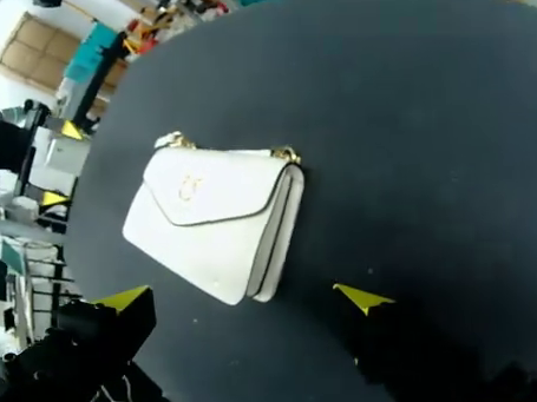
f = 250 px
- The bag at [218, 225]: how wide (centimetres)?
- I'd estimate 13.3cm.
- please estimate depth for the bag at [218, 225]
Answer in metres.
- Close to 0.219m.
